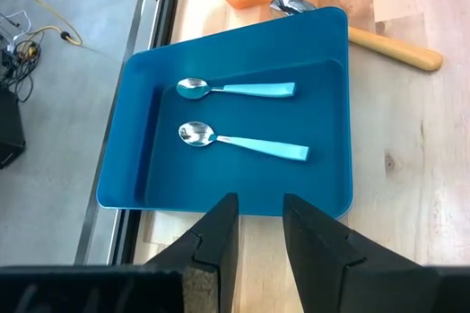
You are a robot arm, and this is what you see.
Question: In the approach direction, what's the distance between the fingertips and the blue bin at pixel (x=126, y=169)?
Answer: ~21.6 cm

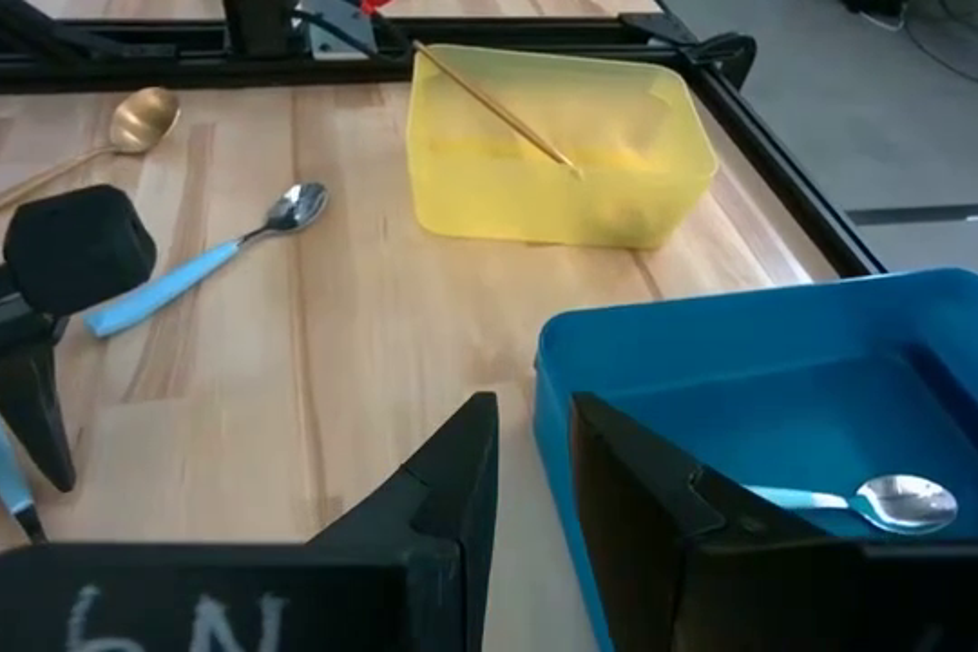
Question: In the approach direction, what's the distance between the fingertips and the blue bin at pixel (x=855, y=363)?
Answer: ~22.1 cm

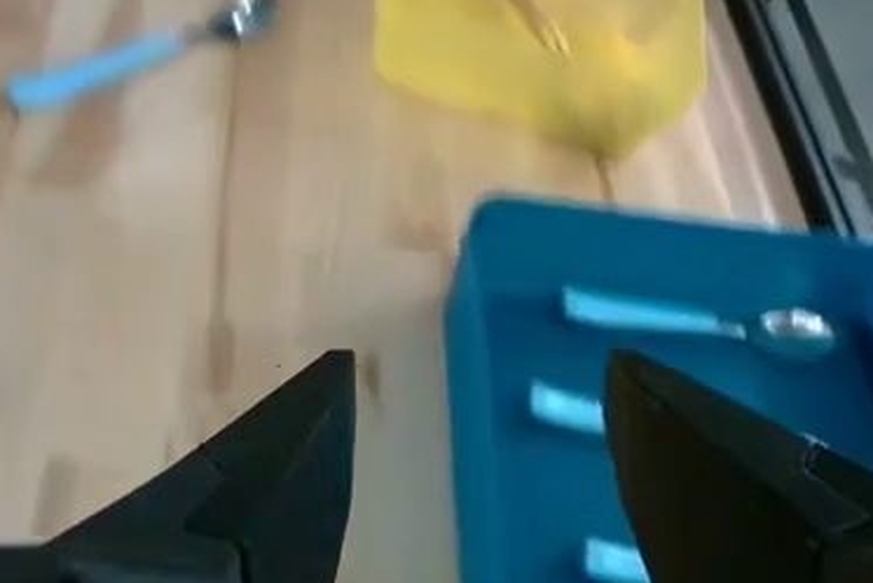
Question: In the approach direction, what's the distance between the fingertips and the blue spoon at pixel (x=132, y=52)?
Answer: ~31.9 cm

